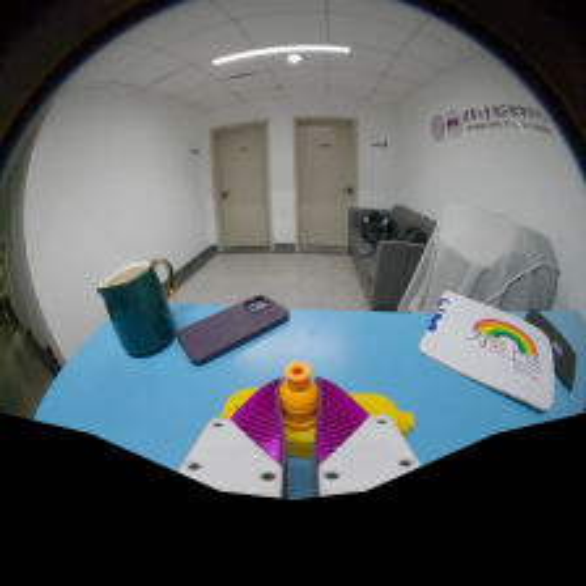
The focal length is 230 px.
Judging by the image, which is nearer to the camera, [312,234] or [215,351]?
[215,351]

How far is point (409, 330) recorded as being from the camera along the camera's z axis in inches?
12.48

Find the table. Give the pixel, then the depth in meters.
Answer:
[132, 393], 0.208 meters

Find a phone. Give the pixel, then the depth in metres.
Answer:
(231, 325), 0.324 metres

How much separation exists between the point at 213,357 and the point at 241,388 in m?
0.06

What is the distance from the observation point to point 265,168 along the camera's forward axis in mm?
3149

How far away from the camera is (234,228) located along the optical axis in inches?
143.16

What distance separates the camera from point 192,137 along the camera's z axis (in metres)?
2.55

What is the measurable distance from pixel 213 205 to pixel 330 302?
248.9 centimetres

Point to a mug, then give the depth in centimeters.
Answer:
(134,307), 24.1 centimeters

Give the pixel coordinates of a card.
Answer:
(500, 346)

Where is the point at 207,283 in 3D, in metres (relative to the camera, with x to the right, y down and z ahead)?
(-1.028, -0.102, 2.626)

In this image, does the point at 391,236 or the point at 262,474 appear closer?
the point at 262,474

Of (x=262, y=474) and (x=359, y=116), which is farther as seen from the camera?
(x=359, y=116)

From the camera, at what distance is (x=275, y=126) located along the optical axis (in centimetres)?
272.7

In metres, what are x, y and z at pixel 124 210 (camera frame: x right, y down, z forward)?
(-1.598, -0.772, 1.604)

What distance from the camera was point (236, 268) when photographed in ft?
9.93

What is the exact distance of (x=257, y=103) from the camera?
253.9 centimetres

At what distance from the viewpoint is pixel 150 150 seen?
176.7cm

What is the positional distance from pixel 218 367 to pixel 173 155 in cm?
308.2

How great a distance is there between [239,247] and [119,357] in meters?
3.65
